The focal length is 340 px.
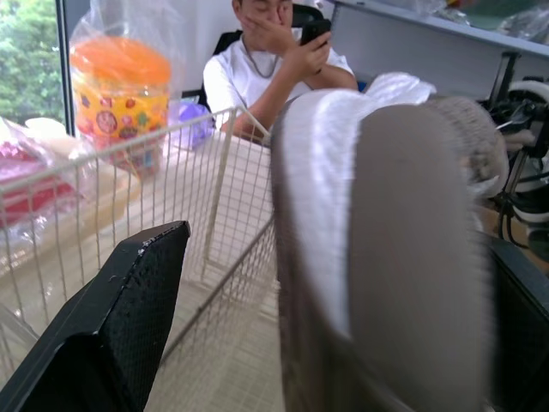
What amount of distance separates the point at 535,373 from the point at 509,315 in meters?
0.010

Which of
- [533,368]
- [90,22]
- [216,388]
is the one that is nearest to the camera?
[533,368]

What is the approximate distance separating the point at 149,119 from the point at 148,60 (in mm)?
77

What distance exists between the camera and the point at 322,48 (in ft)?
2.761

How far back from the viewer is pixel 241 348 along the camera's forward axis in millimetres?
308

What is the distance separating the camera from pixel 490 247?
7.4 cm

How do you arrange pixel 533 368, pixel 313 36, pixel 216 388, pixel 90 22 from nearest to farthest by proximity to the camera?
pixel 533 368, pixel 216 388, pixel 90 22, pixel 313 36

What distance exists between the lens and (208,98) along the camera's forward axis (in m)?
0.958

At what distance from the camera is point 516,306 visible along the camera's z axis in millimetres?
65

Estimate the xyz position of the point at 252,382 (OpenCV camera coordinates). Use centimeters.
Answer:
(-1.9, 15.0, 28.6)

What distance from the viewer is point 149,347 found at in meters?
0.072

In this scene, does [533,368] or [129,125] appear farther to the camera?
[129,125]

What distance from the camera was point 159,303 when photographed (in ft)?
0.253

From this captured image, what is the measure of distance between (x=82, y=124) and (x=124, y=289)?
49.9cm

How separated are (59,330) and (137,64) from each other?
1.509 feet

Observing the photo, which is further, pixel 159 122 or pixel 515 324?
pixel 159 122

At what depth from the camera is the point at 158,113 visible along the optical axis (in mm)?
479

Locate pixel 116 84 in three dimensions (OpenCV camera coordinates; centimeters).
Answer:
(-20.6, -15.7, 43.8)

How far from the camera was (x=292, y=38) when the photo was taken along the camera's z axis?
86.7 cm

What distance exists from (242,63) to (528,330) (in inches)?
39.30

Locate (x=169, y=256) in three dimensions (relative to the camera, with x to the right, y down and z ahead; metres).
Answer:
(-0.026, 0.013, 0.085)

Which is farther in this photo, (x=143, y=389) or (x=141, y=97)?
(x=141, y=97)

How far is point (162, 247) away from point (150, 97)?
431 millimetres
